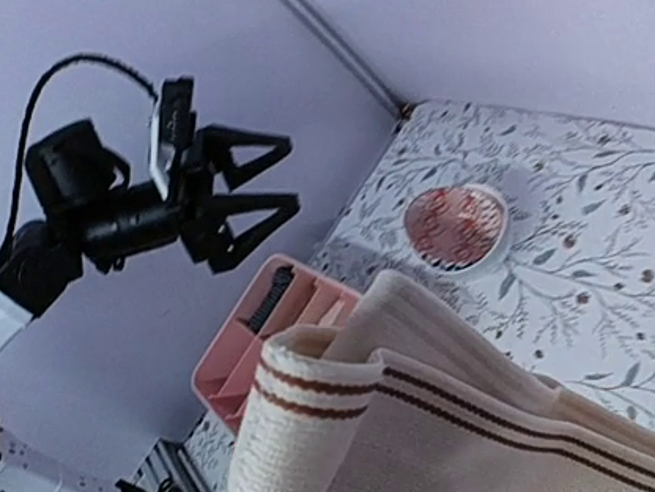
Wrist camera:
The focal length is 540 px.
what depth is the spot at (172, 272) at
Measure in m. Digits only.

0.811

What distance is the spot at (27, 286) from the camera at (m)? Digits only.

0.425

Using depth, how far is the spot at (172, 272) from the spot at (309, 197) (m)? Digits only.

0.263

